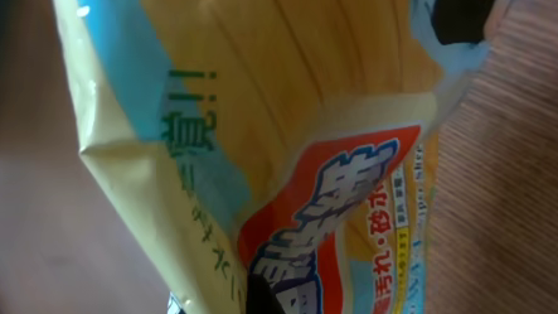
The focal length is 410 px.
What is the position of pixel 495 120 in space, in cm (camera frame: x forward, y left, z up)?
(17.6, -8.7, 1.5)

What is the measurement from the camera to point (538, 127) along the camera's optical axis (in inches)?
6.65

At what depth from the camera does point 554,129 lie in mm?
166

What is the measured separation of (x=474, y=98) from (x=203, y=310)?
15.4 cm

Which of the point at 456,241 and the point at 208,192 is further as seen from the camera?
the point at 456,241

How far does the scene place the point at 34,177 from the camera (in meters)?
0.392

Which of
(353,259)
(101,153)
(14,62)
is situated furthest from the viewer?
(14,62)

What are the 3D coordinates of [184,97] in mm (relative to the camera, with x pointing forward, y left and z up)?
(67, 16, 10)

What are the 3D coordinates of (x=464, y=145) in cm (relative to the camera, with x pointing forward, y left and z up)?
(18.3, -7.8, 0.5)

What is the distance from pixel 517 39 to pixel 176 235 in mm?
164

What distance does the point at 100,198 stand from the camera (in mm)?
327

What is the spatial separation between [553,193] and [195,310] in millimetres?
153

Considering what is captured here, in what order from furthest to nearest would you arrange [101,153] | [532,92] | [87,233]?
1. [87,233]
2. [532,92]
3. [101,153]

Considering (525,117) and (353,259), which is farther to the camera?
(525,117)

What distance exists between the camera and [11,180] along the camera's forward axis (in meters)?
0.423

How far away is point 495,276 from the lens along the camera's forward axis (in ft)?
0.581

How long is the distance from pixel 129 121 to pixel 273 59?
2.8 centimetres

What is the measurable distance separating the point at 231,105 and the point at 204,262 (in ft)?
0.091

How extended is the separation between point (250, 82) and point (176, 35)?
1.6 centimetres

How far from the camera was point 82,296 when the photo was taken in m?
0.345

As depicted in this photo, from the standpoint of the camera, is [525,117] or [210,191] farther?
[525,117]

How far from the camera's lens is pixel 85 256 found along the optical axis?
0.341 meters

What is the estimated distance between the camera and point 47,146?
14.84 inches
